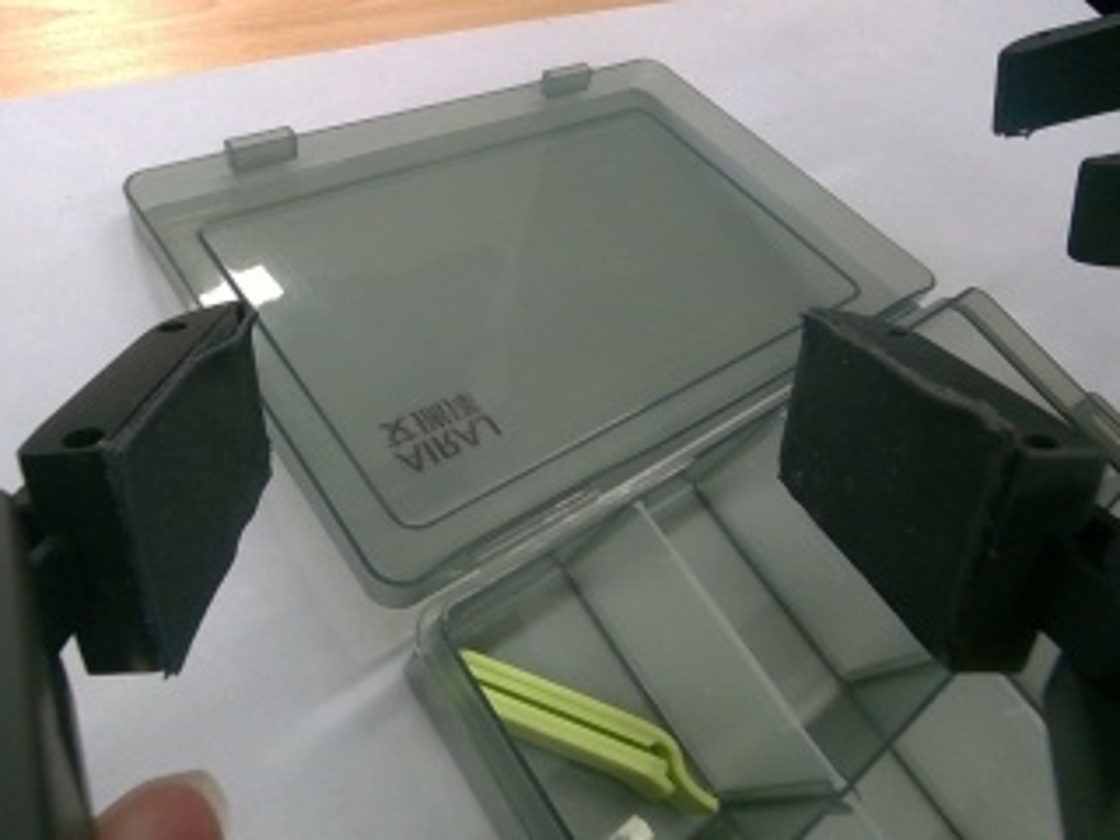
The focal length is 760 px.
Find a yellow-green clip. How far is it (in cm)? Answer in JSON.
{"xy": [572, 726], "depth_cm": 15.7}
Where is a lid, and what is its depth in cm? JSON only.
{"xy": [530, 260], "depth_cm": 23.5}
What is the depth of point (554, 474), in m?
0.196
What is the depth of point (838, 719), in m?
0.182
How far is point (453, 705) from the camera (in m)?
0.133
